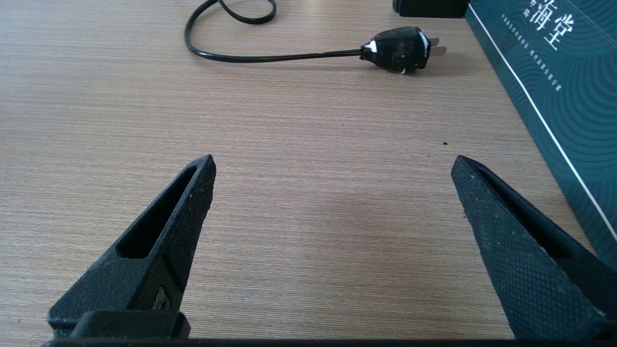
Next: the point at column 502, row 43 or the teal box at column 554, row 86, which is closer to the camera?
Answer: the teal box at column 554, row 86
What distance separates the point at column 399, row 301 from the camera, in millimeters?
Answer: 126 mm
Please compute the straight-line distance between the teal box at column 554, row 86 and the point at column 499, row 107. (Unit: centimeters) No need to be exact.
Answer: 3 cm
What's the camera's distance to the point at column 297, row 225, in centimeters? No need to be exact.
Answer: 15 cm
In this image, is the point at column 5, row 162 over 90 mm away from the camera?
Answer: yes
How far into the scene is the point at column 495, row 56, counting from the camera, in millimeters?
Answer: 232 mm
